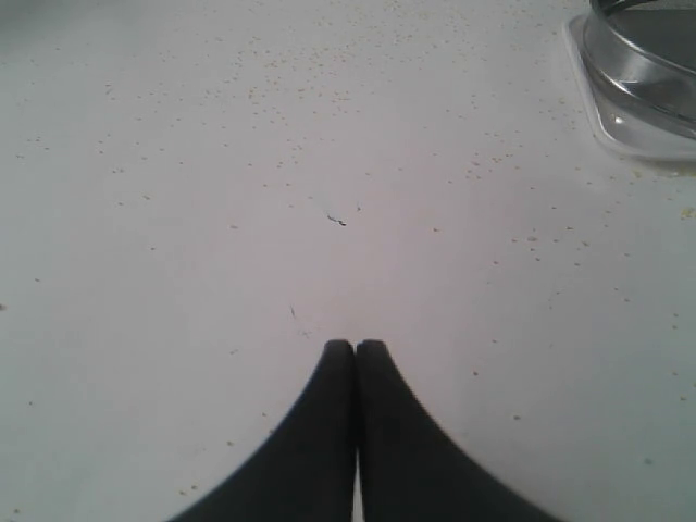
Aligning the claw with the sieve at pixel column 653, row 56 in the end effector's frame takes 0.184 meters right and 0.060 meters up.
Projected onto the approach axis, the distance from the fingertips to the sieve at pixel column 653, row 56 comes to 0.245 meters.
